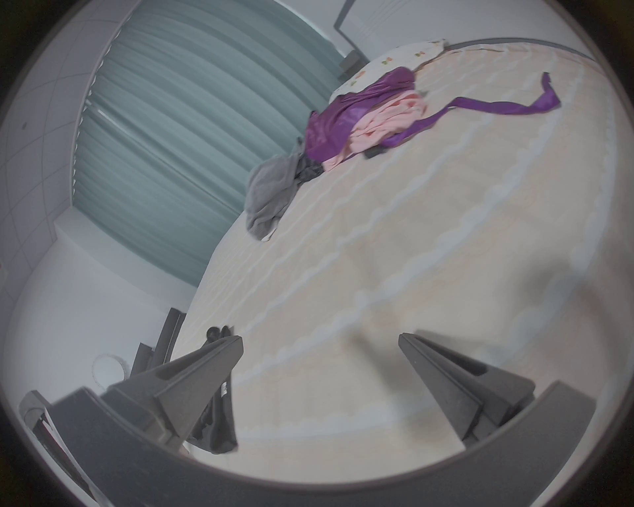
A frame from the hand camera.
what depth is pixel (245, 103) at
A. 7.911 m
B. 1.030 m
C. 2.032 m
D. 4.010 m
B.
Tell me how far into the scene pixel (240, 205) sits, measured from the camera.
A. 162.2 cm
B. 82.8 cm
A.
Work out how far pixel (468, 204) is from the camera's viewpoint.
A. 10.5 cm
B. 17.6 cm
A.
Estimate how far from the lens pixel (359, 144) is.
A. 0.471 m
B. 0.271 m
B.
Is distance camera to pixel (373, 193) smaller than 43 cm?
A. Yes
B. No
A.
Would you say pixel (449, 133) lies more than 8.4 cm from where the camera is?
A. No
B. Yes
B.
